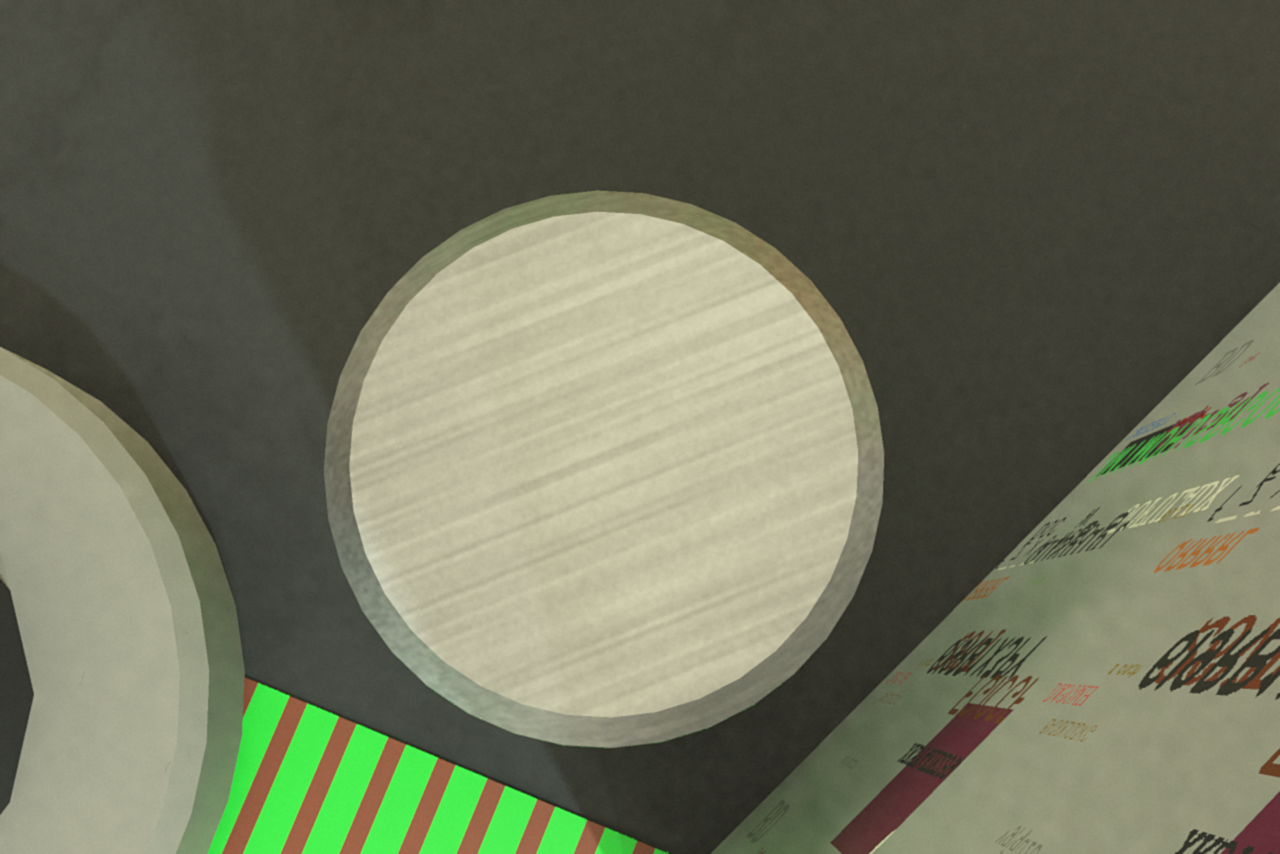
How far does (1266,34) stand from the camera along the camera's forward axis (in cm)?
33.8

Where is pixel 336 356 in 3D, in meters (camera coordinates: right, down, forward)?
(-0.060, -0.014, 0.327)

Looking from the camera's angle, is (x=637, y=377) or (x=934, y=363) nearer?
(x=637, y=377)

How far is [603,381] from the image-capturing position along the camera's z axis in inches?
8.48

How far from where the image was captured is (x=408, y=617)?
8.31 inches

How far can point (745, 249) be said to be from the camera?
0.219 metres

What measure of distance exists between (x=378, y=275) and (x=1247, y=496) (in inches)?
7.30

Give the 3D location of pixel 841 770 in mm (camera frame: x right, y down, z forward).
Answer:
(33, 56, 271)

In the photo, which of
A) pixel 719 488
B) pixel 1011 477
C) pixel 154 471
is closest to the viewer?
pixel 719 488

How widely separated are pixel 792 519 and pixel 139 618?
12.9cm

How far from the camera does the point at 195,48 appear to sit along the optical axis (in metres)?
0.335

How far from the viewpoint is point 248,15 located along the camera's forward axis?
13.24 inches

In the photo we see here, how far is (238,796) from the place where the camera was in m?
0.314

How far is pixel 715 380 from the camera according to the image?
215 mm

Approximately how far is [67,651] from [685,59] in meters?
0.165

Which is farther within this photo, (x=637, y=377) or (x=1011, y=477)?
(x=1011, y=477)

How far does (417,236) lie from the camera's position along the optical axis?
0.330 meters

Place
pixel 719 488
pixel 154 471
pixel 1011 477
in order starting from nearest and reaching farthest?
pixel 719 488 < pixel 154 471 < pixel 1011 477

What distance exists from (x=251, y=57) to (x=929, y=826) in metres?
0.220

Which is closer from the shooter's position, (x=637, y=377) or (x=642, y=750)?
(x=637, y=377)

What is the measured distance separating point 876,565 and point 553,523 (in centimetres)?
12.5

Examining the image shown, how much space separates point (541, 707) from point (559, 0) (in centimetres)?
17.7

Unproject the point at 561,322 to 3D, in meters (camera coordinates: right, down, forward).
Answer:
(-0.010, -0.014, 0.216)
